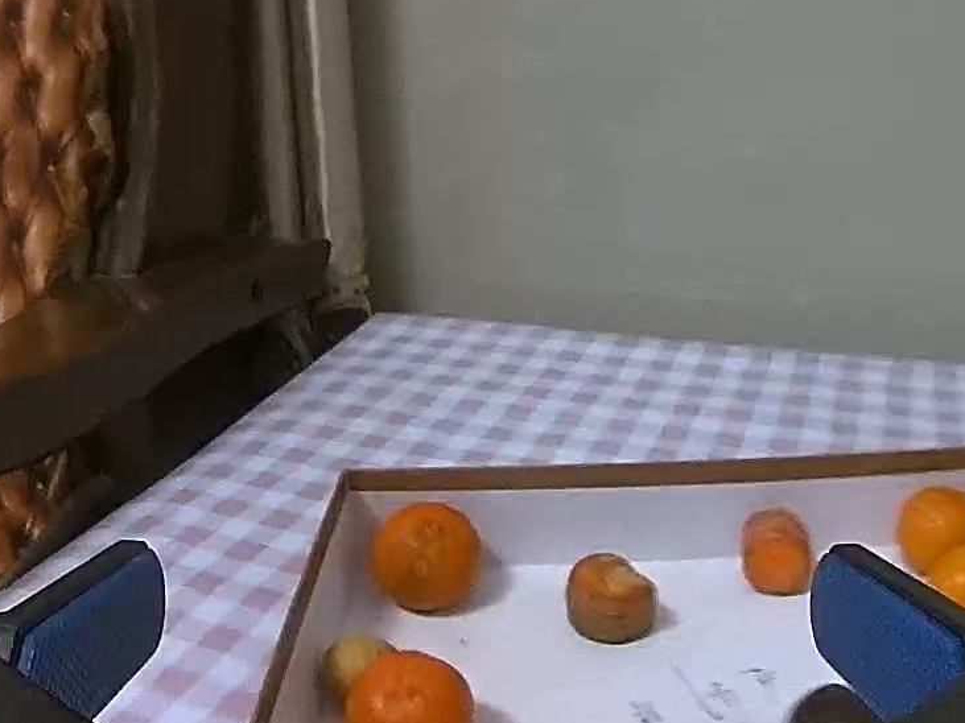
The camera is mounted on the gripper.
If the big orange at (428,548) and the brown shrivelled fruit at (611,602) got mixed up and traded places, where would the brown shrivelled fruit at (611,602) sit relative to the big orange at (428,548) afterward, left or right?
Left
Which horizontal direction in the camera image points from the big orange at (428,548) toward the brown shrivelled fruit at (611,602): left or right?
Right
